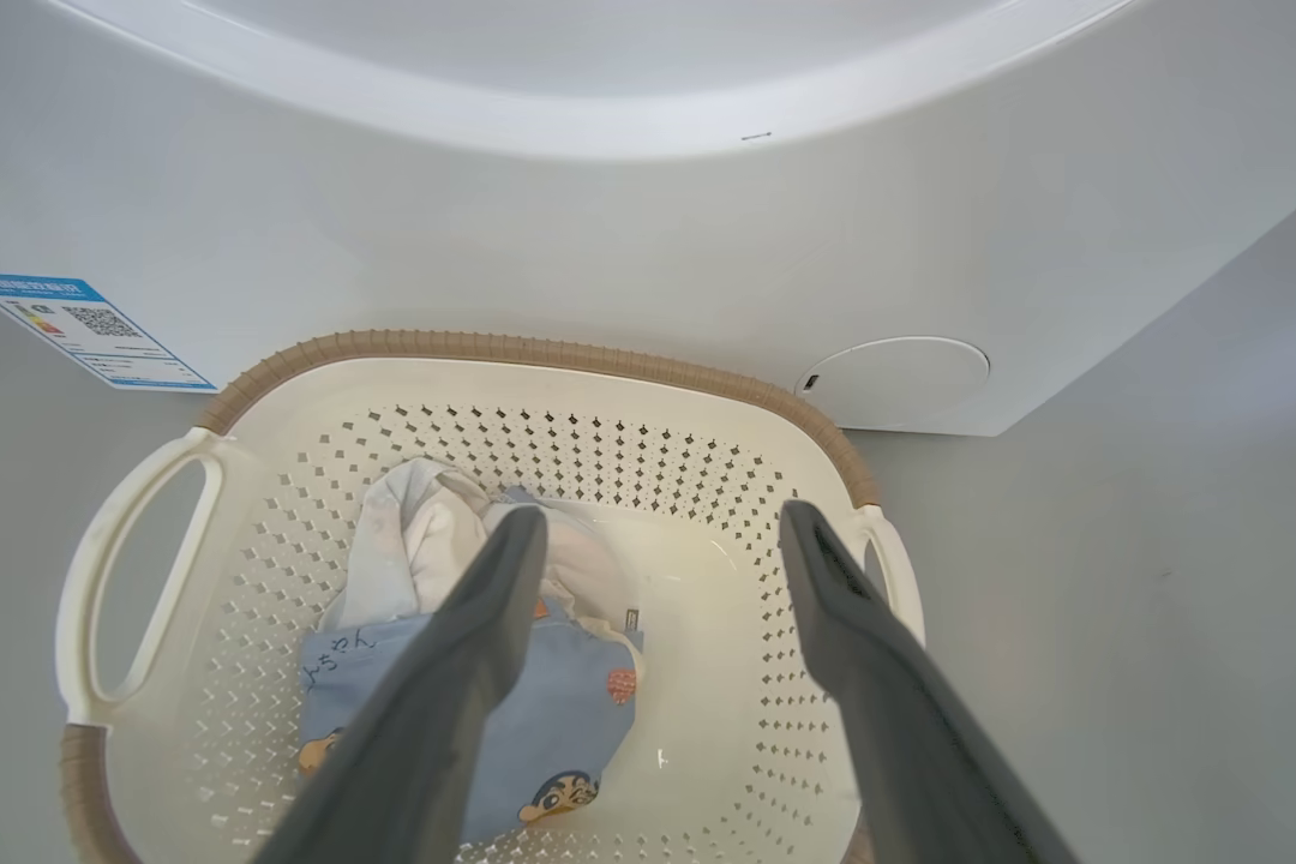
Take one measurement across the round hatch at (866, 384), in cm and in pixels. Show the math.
Real size ≈ 10.9 cm
Opposite edges: (796, 384), (985, 384)
Size in pixels = 985 - 796 = 189 px
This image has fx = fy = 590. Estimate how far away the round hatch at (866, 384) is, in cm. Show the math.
Distance from the camera = focal length × real size / size in pixels = 590 × 10.9 / 189 = 34.0 cm
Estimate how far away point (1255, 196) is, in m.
0.204
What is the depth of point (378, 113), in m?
0.185
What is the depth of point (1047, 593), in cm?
36.9
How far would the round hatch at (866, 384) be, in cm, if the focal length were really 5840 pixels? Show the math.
Distance from the camera = focal length × real size / size in pixels = 5840 × 10.9 / 189 = 336.8 cm
